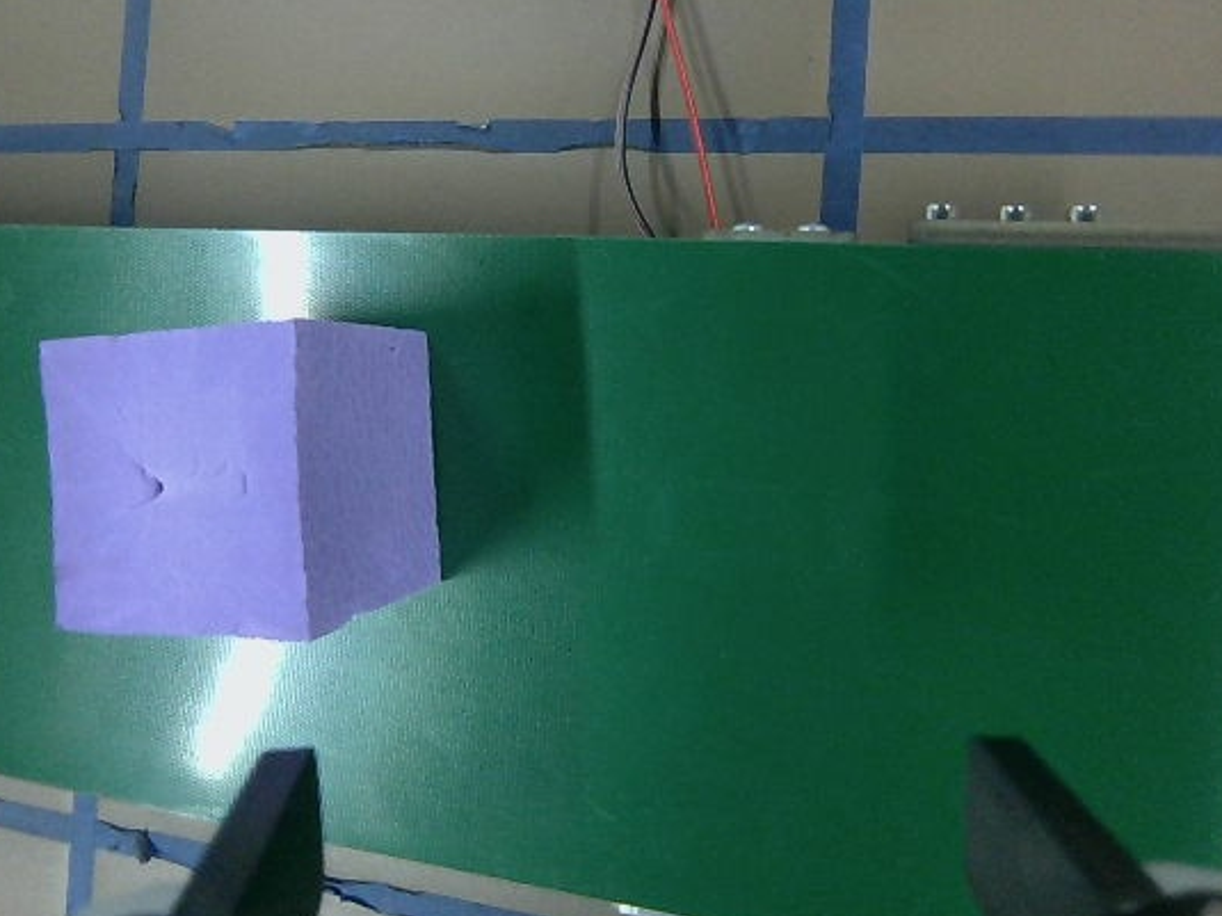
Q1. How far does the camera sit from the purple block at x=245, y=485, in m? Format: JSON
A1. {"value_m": 0.201}

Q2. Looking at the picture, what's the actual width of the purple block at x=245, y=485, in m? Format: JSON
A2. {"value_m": 0.080}

